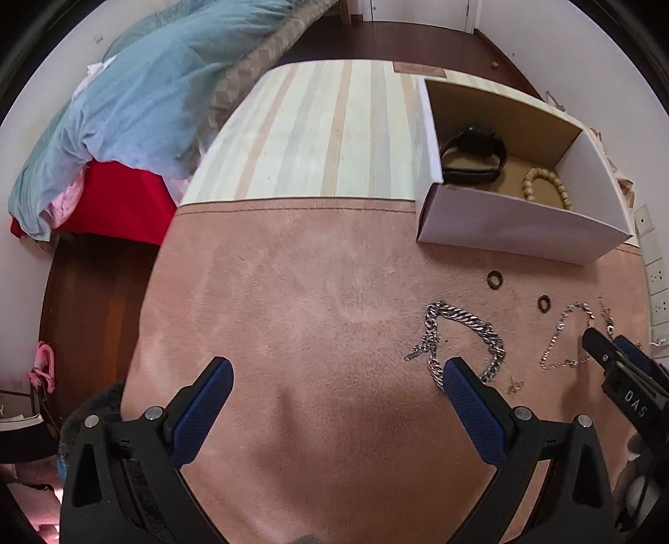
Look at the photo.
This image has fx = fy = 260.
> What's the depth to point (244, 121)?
0.250 meters.
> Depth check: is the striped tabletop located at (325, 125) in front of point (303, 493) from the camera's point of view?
No.
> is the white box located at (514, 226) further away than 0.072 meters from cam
Yes.
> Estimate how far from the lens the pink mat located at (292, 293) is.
0.181 meters.
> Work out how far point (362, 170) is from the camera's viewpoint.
0.206 meters.
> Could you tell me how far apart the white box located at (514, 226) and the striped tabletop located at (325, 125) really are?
0.203 meters.
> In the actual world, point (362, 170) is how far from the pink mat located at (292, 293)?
0.120 meters.
